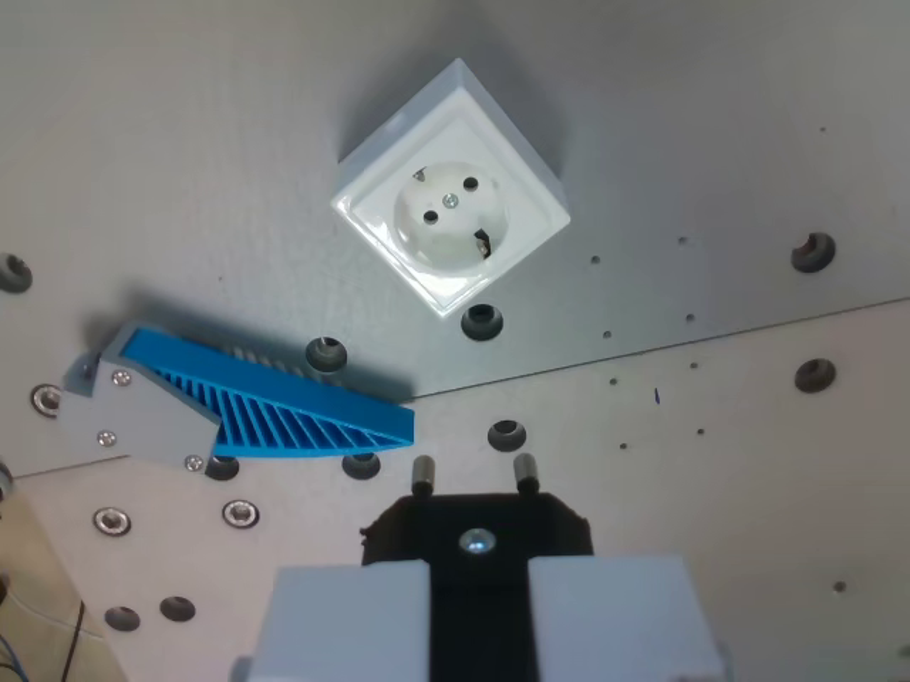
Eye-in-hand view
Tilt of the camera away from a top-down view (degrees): 27°
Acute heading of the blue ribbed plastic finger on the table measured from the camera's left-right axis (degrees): 22°
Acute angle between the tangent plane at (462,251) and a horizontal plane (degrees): 65°
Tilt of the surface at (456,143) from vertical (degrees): 88°
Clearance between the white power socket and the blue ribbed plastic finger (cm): 6.7cm
